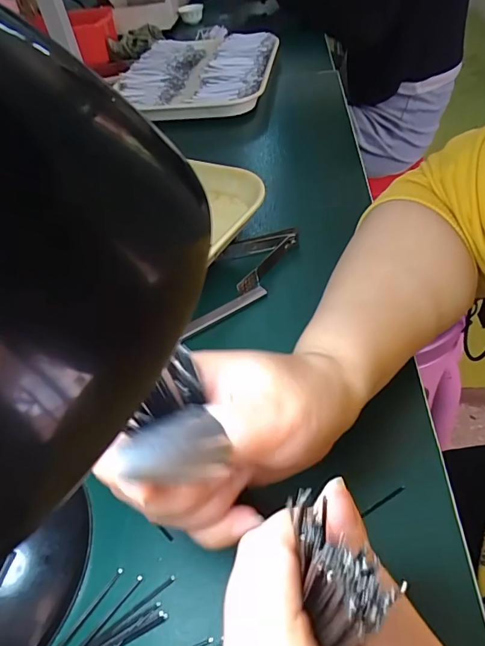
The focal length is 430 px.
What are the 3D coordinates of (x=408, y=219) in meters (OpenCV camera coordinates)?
(0.101, -0.063, 0.262)

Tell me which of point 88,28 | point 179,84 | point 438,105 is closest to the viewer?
point 179,84

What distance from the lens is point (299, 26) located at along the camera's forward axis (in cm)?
76.9

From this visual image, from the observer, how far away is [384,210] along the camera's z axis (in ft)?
0.912

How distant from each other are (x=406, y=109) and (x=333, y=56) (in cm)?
18.8

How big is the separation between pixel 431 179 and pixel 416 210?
0.116 feet

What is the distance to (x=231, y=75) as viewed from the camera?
0.584m

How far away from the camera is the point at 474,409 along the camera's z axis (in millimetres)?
1096

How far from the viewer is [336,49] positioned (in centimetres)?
86.5

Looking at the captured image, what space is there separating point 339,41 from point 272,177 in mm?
582

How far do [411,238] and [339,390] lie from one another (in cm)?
12.2

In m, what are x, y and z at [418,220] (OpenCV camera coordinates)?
(0.106, -0.062, 0.260)

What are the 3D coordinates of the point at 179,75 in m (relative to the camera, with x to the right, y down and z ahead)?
(-0.099, -0.387, 0.672)

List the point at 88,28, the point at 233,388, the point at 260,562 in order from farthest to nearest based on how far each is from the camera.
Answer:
the point at 88,28 > the point at 233,388 > the point at 260,562

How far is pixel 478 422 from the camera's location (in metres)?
1.070

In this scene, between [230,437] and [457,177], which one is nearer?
[230,437]

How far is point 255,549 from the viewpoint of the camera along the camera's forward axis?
138mm

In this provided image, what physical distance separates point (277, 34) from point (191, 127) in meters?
0.301

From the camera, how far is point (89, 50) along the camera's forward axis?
796 millimetres

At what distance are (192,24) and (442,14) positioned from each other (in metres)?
0.523

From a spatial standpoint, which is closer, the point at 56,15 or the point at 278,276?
the point at 278,276

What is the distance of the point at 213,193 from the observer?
397 millimetres
